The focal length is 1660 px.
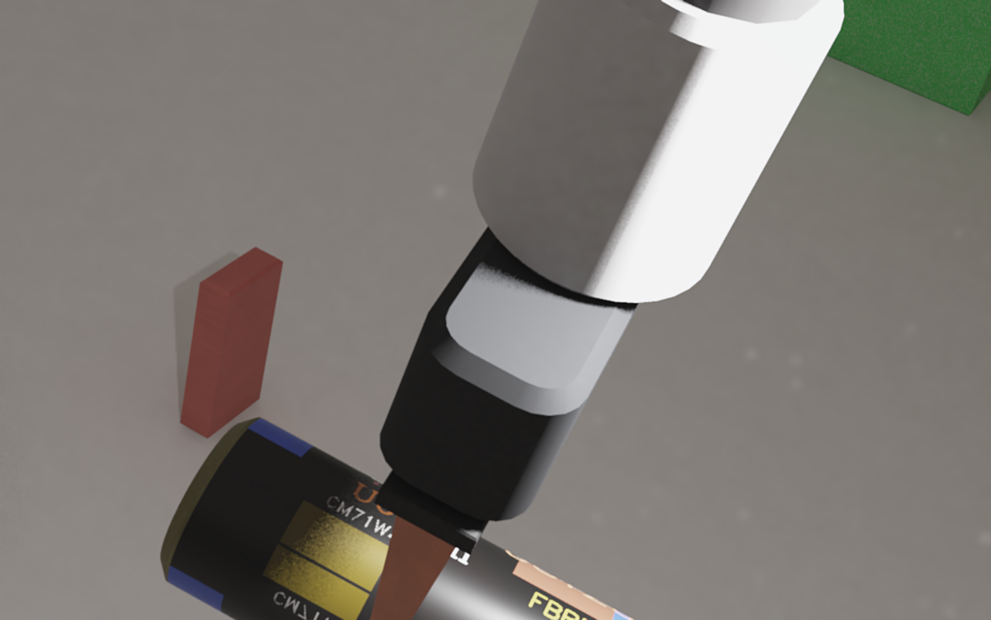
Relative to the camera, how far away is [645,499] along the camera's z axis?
6.531 ft

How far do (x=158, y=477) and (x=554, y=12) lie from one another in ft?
5.219

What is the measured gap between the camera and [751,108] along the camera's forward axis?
0.310 meters

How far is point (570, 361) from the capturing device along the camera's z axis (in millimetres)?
331

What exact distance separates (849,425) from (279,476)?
183.6cm

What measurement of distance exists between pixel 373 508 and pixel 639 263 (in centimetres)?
15.0

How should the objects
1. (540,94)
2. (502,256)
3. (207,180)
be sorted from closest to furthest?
(540,94) → (502,256) → (207,180)

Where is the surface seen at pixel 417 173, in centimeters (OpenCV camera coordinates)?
(-11.7, -20.5, 249.6)

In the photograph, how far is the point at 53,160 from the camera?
2311mm

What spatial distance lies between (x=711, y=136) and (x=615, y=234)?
3.0 cm

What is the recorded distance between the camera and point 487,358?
32.5 centimetres

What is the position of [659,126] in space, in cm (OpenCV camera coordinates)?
(3.1, -3.4, 31.0)

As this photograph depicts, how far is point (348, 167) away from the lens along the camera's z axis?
2465 mm

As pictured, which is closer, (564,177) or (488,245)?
(564,177)

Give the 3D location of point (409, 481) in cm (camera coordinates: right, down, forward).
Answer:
(-1.8, 3.6, 34.9)

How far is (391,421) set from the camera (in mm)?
347

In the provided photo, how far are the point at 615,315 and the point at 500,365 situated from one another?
0.108 ft

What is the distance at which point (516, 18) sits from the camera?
301.6cm

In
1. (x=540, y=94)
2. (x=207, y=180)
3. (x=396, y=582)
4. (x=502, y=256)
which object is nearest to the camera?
(x=540, y=94)

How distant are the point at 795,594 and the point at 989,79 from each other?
5.041 feet

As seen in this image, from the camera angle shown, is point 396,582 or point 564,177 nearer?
point 564,177

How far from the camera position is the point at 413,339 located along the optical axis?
2152mm
